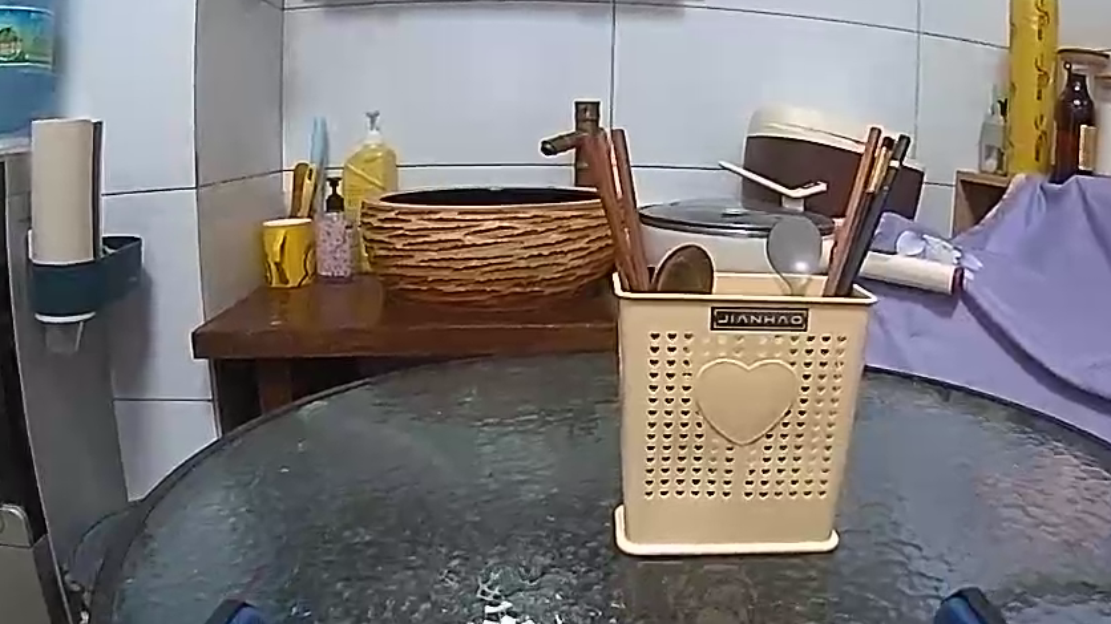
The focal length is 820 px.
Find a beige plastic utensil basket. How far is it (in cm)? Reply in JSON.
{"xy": [736, 379], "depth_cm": 44.0}
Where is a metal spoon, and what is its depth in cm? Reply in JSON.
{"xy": [795, 242], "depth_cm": 48.2}
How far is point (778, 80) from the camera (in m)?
1.43
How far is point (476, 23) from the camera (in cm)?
134.6
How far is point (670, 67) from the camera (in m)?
1.40
